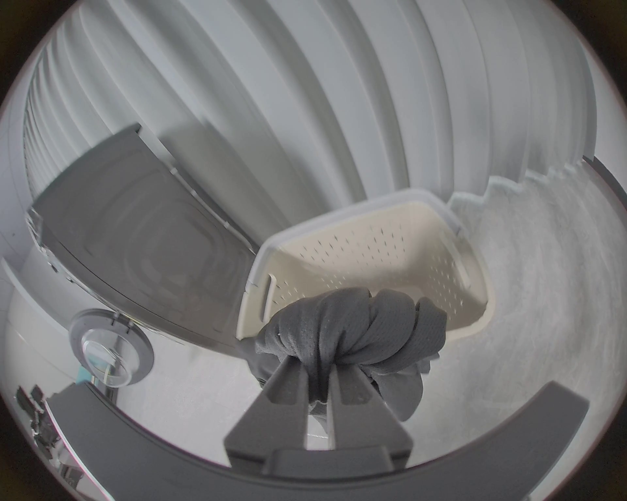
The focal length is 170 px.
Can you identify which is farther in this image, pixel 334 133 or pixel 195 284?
pixel 334 133

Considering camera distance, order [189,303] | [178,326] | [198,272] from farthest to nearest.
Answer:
1. [198,272]
2. [189,303]
3. [178,326]

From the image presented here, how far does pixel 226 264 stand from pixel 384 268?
486 mm

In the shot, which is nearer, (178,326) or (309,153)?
(178,326)

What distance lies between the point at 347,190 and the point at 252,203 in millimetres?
390

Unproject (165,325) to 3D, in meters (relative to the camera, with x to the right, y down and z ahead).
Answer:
(-0.349, 0.177, 0.298)

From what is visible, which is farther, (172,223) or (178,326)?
(172,223)

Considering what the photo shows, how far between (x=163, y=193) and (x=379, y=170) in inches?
26.35

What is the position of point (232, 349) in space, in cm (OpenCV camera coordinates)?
(-24.9, 30.3, 44.1)

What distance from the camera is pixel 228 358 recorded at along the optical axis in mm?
663

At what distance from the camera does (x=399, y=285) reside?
1.641ft

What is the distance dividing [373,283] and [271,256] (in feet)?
1.073

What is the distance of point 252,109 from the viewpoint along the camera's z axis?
432 mm

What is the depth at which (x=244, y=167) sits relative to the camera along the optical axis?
51.9 centimetres

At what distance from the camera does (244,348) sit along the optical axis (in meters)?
0.213

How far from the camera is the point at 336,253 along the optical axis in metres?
0.412

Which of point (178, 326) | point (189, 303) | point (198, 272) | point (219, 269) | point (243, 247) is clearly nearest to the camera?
point (178, 326)

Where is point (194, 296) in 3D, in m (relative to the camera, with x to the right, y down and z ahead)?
(-0.321, 0.124, 0.389)

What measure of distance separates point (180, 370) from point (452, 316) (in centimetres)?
137.3

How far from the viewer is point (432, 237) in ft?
0.945

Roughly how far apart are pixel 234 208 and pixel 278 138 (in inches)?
12.70

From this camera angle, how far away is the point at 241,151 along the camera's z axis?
47.1 cm

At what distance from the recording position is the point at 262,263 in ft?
1.227
